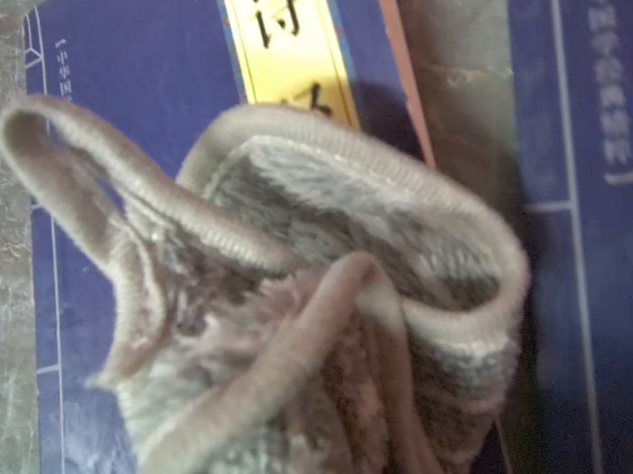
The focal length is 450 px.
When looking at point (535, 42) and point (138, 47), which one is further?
point (138, 47)

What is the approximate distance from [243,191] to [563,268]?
2.59 inches

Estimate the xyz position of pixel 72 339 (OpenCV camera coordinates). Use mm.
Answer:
(-77, 30, 147)

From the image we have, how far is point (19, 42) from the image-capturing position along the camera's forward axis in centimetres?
18.6

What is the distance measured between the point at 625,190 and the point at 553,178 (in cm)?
1.2

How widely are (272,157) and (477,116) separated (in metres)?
0.050

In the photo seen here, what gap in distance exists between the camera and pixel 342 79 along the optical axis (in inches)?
3.98

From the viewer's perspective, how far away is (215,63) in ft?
0.399

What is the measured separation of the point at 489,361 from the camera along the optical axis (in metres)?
0.079

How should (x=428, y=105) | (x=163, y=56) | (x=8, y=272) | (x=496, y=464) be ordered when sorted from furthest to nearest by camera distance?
(x=8, y=272)
(x=163, y=56)
(x=428, y=105)
(x=496, y=464)

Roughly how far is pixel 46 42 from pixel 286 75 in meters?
0.101

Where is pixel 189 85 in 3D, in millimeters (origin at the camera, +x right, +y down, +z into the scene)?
(-35, -39, 126)

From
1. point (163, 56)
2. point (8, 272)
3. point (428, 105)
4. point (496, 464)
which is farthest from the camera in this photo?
point (8, 272)

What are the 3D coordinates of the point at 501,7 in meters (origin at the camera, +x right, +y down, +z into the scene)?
(0.044, -0.051, 0.103)

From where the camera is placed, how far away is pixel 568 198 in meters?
0.084

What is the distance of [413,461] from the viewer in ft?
0.247

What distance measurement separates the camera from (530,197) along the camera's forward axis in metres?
0.088

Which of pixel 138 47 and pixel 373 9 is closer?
pixel 373 9

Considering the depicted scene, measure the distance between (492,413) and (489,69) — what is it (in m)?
0.071

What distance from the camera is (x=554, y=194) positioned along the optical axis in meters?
0.086

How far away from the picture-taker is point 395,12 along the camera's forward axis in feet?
0.323

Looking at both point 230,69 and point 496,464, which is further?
point 230,69
